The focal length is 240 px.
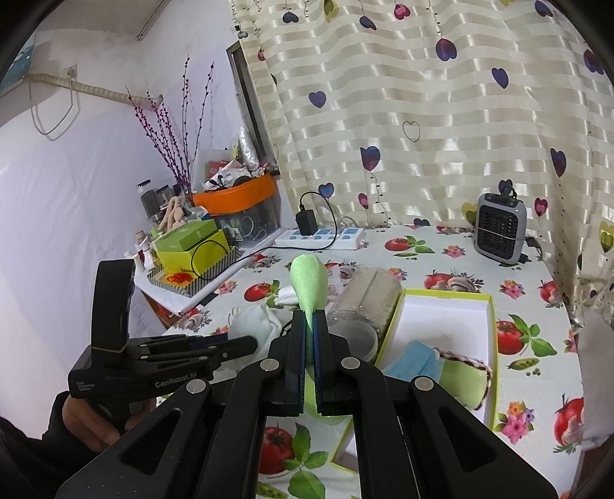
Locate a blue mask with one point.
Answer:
(413, 359)

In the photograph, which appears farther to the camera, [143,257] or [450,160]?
[143,257]

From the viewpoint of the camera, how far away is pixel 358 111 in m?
0.494

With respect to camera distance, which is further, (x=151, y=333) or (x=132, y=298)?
(x=151, y=333)

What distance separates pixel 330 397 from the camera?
67mm

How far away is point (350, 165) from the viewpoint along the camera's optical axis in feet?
1.983

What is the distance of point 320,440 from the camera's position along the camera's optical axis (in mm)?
211

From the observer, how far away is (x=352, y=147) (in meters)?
0.567

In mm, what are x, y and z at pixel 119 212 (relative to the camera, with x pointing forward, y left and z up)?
(882, 917, 221)

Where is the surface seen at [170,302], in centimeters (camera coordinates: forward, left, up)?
(59.2, 39.0, -13.0)

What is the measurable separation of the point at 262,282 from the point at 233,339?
35.2cm

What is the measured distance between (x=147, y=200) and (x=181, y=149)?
0.323 metres

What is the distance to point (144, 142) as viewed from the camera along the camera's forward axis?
0.895 meters

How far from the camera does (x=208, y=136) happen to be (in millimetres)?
837

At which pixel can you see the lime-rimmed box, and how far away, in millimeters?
(491, 307), 262 millimeters

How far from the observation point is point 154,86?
0.818m

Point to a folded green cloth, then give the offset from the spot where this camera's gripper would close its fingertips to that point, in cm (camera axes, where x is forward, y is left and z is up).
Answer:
(309, 282), offset (0.6, -0.1, 2.2)

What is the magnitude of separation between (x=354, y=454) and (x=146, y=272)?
103.9cm

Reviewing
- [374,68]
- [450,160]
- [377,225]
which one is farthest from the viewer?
[377,225]

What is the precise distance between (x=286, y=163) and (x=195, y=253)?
394 millimetres
